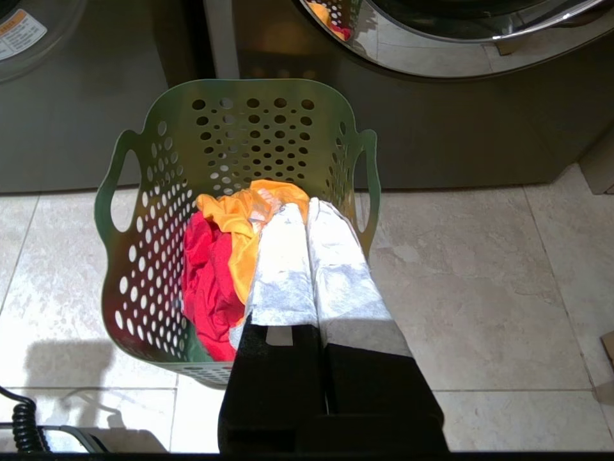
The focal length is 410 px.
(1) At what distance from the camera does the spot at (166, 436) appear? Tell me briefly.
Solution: Relative to the camera, the spot at (166, 436) sits at a depth of 60.8 cm.
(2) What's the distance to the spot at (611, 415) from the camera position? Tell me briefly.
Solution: In camera coordinates, the spot at (611, 415) has a depth of 67.4 cm.
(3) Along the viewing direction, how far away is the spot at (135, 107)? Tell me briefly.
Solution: The spot at (135, 107) is at a depth of 65.2 cm.
